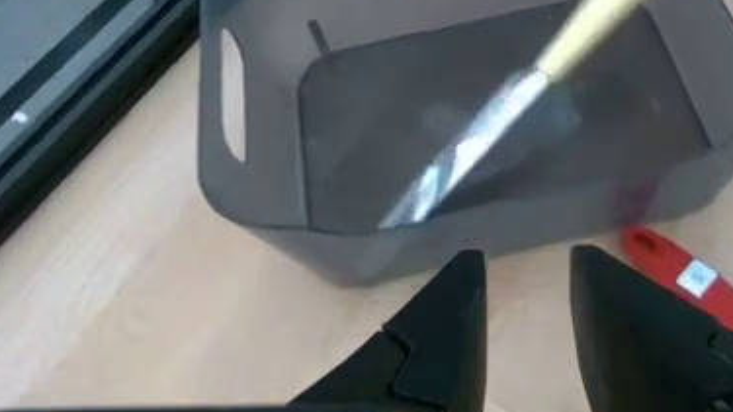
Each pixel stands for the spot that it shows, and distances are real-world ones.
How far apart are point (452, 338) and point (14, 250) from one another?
0.941ft

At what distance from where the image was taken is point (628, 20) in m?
0.282

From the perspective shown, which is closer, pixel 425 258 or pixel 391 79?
pixel 425 258

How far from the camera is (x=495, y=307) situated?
0.242 metres

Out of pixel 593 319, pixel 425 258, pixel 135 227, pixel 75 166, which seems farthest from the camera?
pixel 75 166

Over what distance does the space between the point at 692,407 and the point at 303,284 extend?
8.50 inches

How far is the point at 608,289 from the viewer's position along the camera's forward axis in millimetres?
83

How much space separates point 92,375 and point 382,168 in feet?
0.461

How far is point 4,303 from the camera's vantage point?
0.297 metres

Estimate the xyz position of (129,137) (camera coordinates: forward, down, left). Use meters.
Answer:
(0.322, -0.034, 0.112)

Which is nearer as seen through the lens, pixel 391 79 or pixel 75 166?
pixel 391 79

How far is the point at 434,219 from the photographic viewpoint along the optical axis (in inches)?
7.70

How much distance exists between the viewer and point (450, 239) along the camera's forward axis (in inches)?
8.62

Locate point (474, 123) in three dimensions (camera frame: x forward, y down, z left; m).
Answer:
(0.272, -0.036, -0.047)

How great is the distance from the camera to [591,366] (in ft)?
0.294

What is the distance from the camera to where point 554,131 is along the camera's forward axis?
0.267 m

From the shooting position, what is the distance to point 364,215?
0.894ft

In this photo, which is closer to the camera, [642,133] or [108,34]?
[642,133]

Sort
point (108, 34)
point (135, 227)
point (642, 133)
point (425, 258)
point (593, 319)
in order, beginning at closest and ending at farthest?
point (593, 319)
point (425, 258)
point (642, 133)
point (135, 227)
point (108, 34)

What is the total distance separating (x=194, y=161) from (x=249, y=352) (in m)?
0.097

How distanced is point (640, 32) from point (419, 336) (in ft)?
0.845

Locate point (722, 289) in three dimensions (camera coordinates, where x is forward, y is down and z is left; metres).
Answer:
(0.213, 0.031, -0.127)

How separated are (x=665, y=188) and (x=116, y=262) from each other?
8.95 inches
